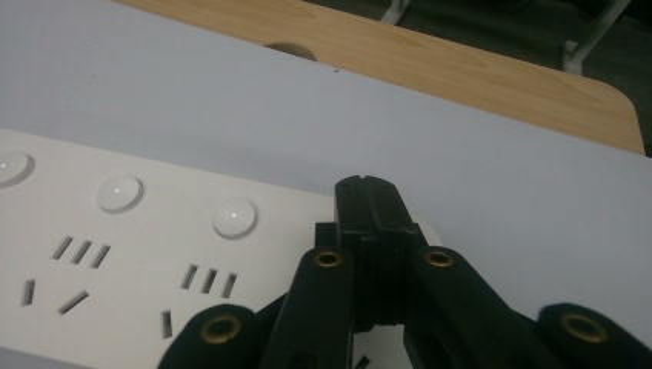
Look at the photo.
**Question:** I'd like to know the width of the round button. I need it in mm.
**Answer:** About 14 millimetres

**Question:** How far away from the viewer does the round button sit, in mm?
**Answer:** About 107 millimetres

